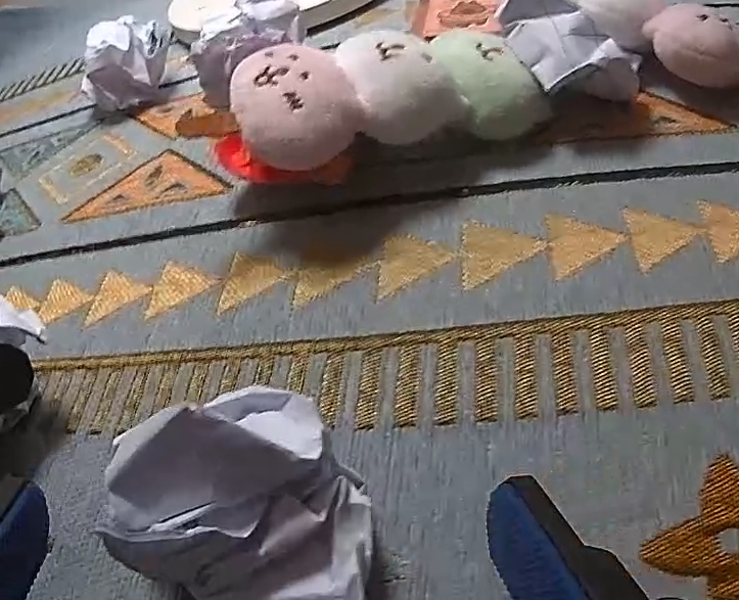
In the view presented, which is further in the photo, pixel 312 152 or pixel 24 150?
pixel 24 150

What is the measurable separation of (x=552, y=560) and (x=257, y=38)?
8.81 inches

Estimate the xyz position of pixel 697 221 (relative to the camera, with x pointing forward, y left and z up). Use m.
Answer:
(0.178, -0.104, 0.024)

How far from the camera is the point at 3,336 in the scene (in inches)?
6.39

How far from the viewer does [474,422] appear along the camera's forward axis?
153 millimetres

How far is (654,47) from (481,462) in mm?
170

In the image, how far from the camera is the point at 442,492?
14.2 centimetres

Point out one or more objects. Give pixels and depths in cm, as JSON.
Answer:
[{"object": "plush caterpillar", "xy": [421, 79], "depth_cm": 19.0}]

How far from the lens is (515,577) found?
0.339 feet

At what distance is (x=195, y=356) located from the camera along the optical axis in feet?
0.609

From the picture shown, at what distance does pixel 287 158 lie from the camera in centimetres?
18.2

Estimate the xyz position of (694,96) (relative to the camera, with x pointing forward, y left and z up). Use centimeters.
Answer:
(21.6, -13.1, 7.9)

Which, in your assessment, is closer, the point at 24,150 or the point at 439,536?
the point at 439,536

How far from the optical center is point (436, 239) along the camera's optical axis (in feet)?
0.644

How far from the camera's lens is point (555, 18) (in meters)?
0.197

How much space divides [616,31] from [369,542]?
0.677 ft

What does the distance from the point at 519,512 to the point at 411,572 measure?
3.9 centimetres

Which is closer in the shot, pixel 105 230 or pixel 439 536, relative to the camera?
pixel 439 536
